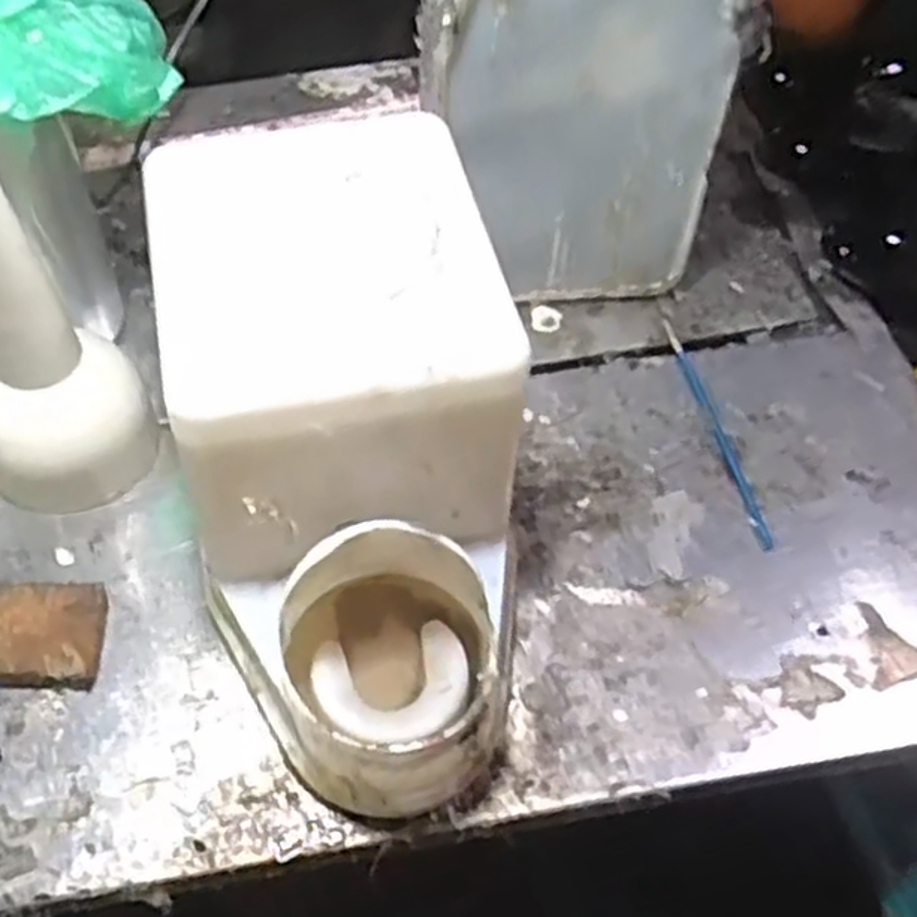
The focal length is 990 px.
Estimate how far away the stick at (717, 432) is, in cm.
52.0
